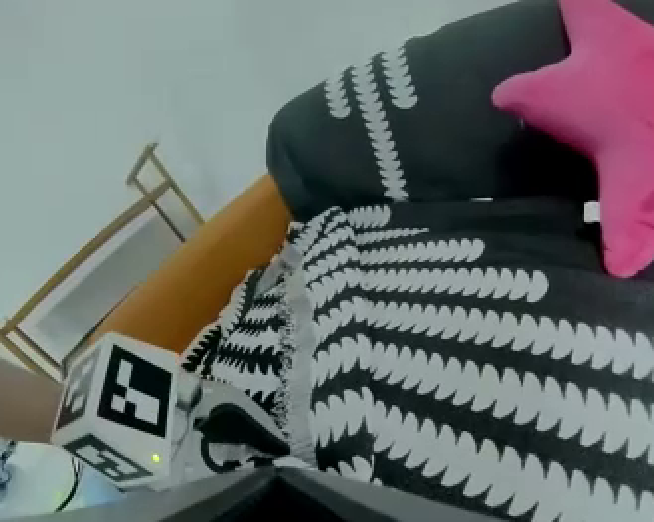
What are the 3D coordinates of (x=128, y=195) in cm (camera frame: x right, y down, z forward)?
(-74.4, -28.2, 102.2)

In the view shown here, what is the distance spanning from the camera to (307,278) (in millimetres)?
469

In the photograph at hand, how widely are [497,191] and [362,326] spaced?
1.112 feet

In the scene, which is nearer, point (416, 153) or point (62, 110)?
point (416, 153)

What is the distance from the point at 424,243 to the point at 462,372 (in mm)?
242

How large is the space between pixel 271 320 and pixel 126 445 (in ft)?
1.15

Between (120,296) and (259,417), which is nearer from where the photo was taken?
(259,417)

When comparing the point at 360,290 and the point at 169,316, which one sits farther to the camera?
the point at 169,316

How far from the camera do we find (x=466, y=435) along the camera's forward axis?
0.21m

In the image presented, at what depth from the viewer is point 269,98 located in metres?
0.72

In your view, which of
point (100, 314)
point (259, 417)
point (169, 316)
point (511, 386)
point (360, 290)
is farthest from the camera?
point (100, 314)

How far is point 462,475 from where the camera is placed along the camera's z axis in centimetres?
18.6

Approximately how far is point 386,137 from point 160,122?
820 millimetres

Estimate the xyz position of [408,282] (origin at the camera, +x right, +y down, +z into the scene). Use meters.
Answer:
(0.108, 0.027, 0.400)

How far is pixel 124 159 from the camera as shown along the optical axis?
101.7 cm

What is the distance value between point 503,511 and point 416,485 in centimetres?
6.9

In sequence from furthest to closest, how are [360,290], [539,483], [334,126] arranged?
[334,126] > [360,290] > [539,483]

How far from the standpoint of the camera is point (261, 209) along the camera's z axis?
2.140ft

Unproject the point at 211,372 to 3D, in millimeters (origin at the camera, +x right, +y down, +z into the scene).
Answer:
(-186, 177, 440)

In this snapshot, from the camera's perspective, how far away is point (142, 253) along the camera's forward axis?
3.385 ft

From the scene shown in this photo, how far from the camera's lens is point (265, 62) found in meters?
0.66

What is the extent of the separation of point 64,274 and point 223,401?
667mm

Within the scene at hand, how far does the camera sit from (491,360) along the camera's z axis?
10.00 inches
